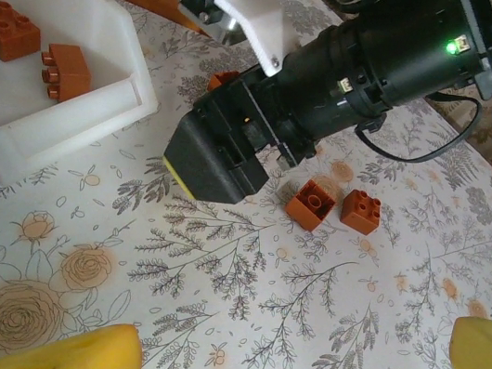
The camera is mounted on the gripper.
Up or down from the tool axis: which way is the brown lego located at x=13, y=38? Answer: Up.
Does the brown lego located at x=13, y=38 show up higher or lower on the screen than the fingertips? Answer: Higher.
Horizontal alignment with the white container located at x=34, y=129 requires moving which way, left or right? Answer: Left.
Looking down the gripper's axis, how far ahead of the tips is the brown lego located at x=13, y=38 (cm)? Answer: 21.4 cm.
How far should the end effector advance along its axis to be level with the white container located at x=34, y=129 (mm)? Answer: 131 mm.
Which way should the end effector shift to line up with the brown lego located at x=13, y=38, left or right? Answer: Left.
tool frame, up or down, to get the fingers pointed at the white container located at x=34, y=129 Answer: Up.
